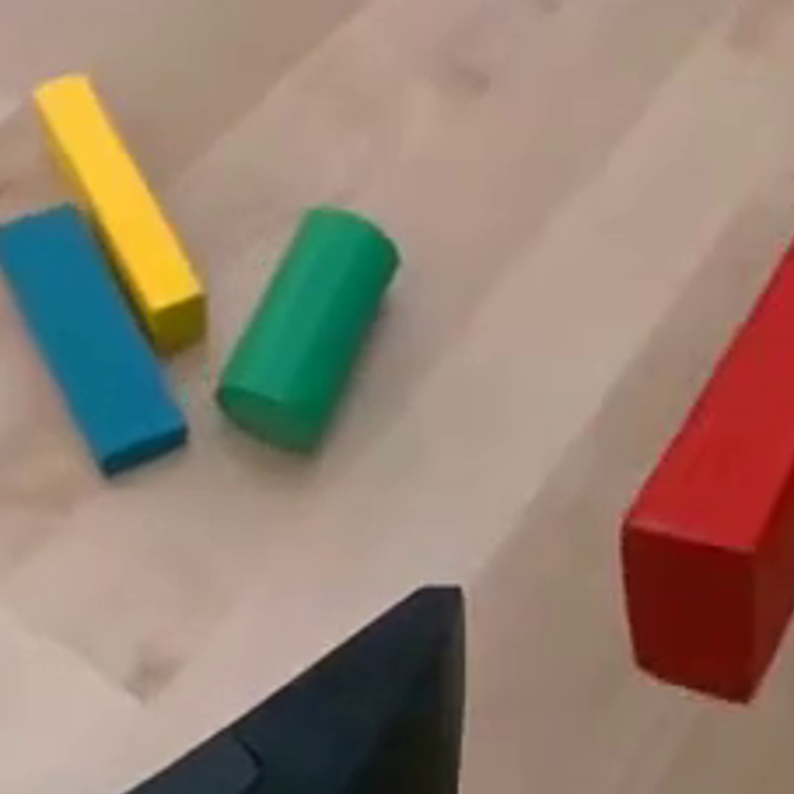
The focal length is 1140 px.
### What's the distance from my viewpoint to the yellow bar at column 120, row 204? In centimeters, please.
Around 29.8 centimeters.

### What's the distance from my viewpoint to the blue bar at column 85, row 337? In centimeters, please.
Around 29.0 centimeters.

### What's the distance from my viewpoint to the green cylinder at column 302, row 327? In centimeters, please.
Around 29.5 centimeters.

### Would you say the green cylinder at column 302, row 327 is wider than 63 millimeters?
no

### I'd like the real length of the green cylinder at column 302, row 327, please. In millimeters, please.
I'd say 66 millimeters.

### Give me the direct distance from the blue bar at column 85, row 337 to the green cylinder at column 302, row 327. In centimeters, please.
5.5 centimeters or so.

